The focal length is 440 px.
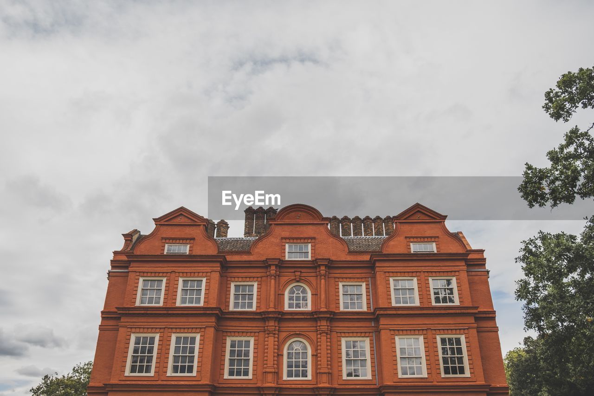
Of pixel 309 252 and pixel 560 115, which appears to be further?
pixel 309 252

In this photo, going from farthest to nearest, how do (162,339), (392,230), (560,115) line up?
(392,230)
(162,339)
(560,115)

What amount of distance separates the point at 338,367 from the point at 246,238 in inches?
479

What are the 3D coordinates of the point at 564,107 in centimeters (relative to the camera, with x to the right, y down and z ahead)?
(1399, -473, 2281)

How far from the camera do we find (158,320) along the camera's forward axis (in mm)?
28094

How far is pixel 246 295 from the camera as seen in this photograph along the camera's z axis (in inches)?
1176

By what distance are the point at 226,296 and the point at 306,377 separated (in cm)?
746

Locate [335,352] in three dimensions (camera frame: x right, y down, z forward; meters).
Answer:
(2.47, 9.85, 27.81)

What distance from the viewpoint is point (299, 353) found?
28047 mm

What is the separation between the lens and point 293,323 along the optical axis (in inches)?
1133

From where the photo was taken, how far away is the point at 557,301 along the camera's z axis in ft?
80.1

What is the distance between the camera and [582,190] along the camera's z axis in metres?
21.6

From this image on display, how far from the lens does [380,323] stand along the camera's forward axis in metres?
27.8

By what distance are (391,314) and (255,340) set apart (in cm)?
891

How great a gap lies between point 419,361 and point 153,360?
645 inches

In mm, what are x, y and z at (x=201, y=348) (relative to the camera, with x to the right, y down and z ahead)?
(-5925, 9371, 27109)

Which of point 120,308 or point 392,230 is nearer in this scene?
point 120,308

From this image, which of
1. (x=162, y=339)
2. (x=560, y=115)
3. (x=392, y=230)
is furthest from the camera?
(x=392, y=230)

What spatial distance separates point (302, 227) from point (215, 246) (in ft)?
21.2

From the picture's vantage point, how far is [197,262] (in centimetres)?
2997

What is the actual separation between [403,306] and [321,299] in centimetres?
536

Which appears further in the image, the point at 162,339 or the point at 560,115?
the point at 162,339

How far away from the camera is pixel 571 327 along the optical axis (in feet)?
80.2
